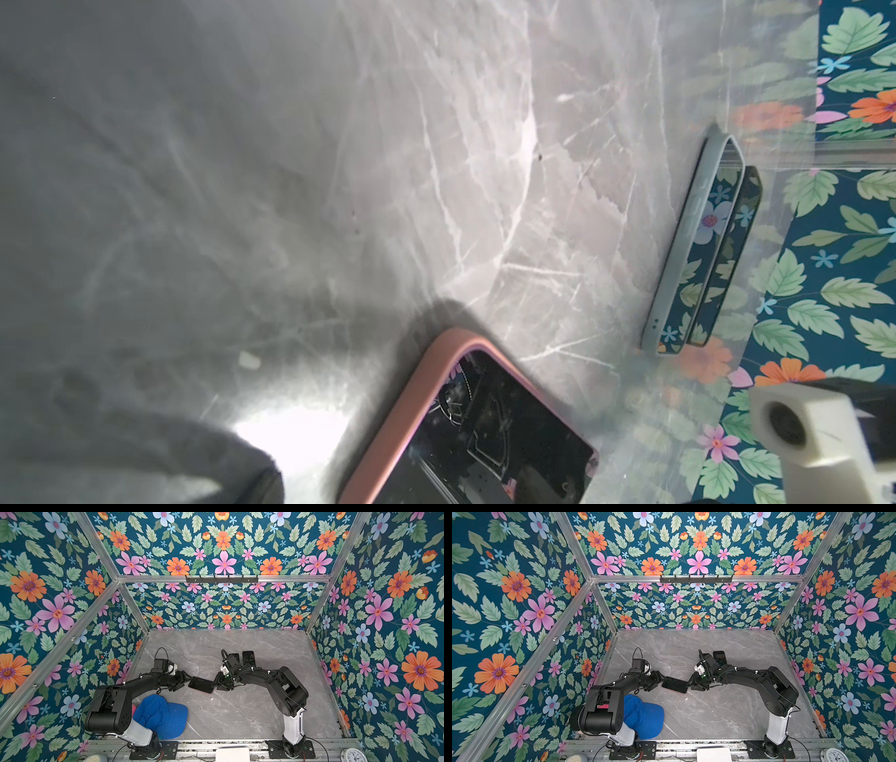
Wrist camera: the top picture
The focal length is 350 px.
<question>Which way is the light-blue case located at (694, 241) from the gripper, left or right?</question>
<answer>Right, as far as I can tell.</answer>
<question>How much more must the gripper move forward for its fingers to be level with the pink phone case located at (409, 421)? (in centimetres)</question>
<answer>About 2 centimetres.</answer>
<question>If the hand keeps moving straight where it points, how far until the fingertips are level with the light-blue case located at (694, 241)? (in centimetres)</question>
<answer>Approximately 17 centimetres.</answer>
